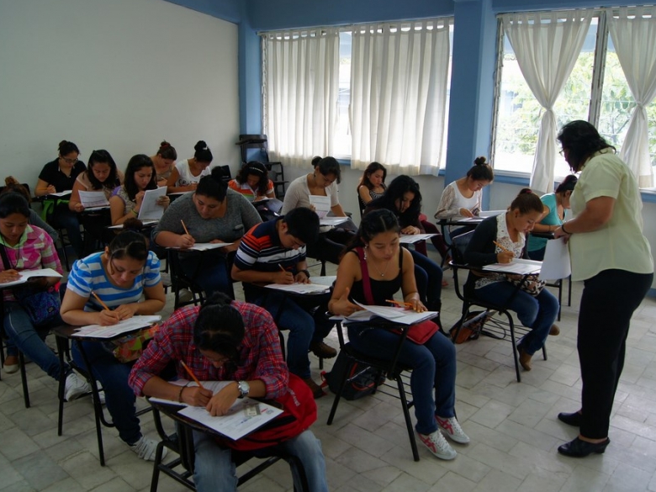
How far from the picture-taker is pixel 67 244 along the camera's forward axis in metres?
6.39

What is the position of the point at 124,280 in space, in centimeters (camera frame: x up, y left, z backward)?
(-17, 98, -270)

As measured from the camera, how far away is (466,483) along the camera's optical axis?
2622 millimetres

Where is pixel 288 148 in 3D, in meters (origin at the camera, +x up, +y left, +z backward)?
(1.45, 0.58, -8.27)

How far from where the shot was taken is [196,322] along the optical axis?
6.45 feet

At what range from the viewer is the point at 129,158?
22.6ft

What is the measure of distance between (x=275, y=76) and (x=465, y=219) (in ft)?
14.0

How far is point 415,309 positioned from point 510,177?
4.12 meters

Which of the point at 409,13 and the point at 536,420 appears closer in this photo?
the point at 536,420

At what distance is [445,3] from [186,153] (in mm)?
3836

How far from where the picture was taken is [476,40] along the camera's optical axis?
6004mm

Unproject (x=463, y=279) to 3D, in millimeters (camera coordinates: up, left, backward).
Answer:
(-354, -1430, -5857)

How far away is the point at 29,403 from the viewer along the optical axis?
328 cm

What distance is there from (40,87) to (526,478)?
5792 mm

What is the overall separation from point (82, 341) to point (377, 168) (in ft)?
11.9

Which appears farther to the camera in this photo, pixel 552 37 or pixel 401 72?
pixel 401 72

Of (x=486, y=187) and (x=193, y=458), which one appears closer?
(x=193, y=458)

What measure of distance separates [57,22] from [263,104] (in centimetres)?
318

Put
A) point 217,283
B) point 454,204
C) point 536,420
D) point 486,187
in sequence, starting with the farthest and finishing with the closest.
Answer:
point 486,187 > point 454,204 > point 217,283 > point 536,420

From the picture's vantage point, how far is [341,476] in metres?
2.67

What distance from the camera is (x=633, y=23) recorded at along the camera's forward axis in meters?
5.35

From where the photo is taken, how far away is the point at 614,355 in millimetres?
2680

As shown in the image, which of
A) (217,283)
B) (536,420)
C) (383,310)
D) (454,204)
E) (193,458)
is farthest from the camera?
(454,204)
